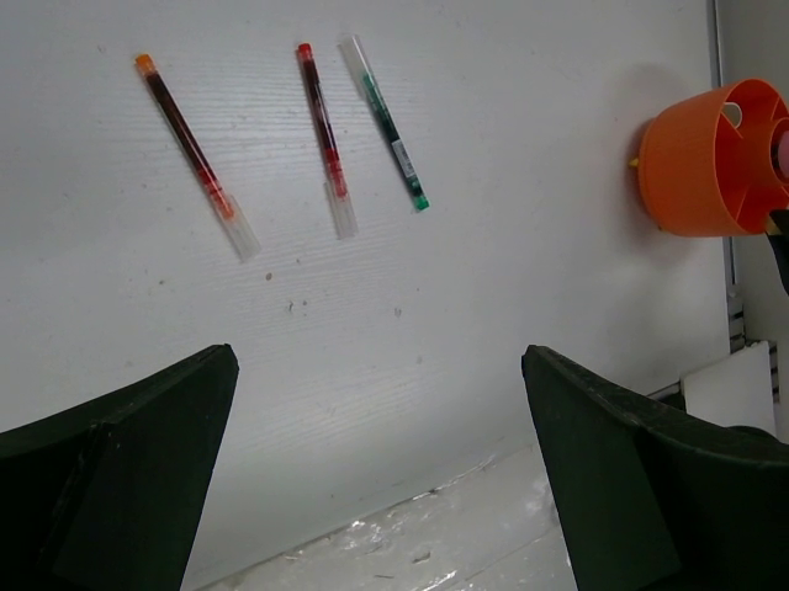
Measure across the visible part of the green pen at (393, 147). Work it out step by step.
Real span ≈ 14.3 cm
Edge pixels: (346, 36), (420, 210)
Span in the image = sqrt((420 - 346)^2 + (210 - 36)^2) = 189 px
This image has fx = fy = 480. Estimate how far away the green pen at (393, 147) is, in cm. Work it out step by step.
Depth = focal length * real span / span in the image = 480 * 14.3 / 189 = 36.3 cm
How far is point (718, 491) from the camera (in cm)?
6.1
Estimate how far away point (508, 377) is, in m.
0.453
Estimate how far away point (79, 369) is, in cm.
29.6
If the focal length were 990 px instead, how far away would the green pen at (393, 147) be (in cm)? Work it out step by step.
Depth = focal length * real span / span in the image = 990 * 14.3 / 189 = 74.9 cm
